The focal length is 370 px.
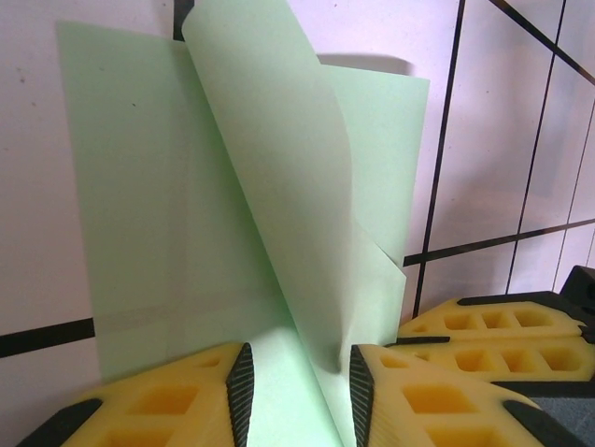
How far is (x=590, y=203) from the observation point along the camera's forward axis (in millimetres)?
309

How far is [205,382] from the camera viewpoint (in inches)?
2.74

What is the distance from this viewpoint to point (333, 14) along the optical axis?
0.300ft

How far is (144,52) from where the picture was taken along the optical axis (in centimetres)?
6.5

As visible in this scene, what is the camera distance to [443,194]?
0.143 meters

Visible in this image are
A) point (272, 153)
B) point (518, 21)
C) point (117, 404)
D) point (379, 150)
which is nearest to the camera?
point (117, 404)

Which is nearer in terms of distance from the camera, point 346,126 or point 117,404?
point 117,404

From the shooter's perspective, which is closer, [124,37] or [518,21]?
[124,37]

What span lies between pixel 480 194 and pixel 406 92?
2.93 inches

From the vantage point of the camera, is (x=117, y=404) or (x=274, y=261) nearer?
(x=117, y=404)

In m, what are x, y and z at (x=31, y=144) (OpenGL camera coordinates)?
(-0.042, 0.012, -0.057)

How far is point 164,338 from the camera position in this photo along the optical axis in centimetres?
7.8

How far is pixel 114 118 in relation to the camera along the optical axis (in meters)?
0.064

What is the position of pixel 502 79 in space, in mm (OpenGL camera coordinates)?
(88, 62, -158)

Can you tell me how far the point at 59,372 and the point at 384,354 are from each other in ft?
0.212

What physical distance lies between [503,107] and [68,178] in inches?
6.78

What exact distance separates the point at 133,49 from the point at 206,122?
18mm

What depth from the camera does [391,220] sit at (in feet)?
0.406

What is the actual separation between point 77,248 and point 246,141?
3.9 cm

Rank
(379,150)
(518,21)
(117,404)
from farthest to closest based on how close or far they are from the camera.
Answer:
1. (518,21)
2. (379,150)
3. (117,404)

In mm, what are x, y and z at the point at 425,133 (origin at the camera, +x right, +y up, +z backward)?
(44, 31, -128)

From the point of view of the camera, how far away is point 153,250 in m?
0.073

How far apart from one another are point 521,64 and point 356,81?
0.115 metres
